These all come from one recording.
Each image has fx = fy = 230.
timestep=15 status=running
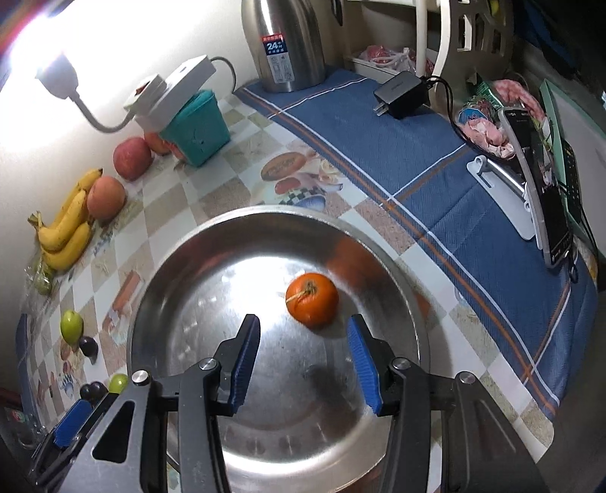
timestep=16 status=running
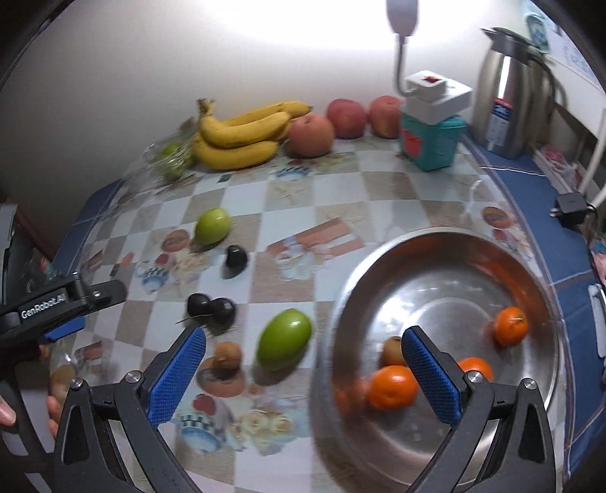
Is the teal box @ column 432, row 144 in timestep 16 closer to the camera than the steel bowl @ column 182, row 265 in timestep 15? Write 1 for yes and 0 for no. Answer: 0
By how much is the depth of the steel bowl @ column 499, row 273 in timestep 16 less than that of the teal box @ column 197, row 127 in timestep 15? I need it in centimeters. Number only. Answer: 5.8
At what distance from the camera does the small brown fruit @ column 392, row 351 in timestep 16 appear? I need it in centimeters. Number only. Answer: 15.8
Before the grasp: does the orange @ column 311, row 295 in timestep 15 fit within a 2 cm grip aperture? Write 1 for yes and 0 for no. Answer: 0
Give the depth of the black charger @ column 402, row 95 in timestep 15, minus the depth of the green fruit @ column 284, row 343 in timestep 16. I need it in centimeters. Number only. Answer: 5.3
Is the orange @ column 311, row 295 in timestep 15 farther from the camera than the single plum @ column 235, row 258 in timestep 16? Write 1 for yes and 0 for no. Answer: 0
